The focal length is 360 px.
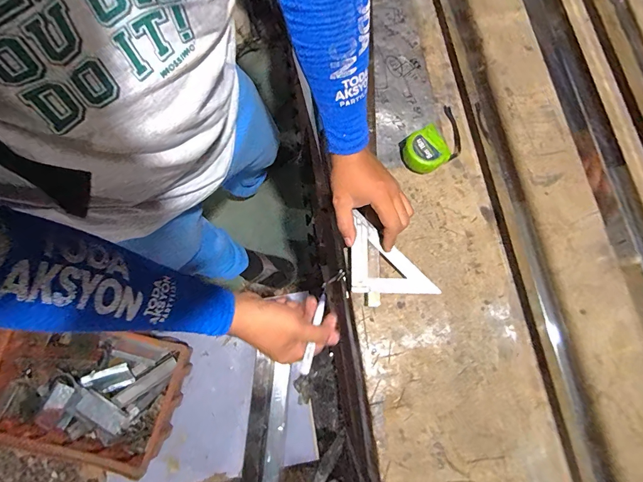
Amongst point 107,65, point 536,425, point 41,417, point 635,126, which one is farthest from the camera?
point 41,417

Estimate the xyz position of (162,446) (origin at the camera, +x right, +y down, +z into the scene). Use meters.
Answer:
(-0.482, 0.622, 1.101)

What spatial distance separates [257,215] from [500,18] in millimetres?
1048

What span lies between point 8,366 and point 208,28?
4.284ft

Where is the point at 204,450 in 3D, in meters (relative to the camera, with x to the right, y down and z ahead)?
(-0.367, 0.656, 1.139)

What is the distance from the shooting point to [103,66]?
250 millimetres

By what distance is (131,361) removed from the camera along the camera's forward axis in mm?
1161

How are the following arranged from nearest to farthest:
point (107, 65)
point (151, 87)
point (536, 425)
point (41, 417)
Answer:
point (107, 65) < point (151, 87) < point (536, 425) < point (41, 417)

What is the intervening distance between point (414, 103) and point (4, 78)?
54.7 cm

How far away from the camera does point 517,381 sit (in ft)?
1.67

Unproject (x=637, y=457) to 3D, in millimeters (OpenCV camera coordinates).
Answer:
(426, 292, 490)

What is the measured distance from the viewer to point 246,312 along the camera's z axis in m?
0.42

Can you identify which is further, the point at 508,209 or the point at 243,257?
the point at 243,257

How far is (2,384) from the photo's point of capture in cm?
109.7

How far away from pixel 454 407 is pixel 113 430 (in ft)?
3.37

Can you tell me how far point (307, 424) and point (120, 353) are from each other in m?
0.65

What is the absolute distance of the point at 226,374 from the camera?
1.22 m

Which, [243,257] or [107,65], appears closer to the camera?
[107,65]

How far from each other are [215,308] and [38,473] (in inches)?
47.30

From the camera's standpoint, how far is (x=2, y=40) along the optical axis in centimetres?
19.2

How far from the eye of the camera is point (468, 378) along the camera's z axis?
0.51 m

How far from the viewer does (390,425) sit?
1.607ft
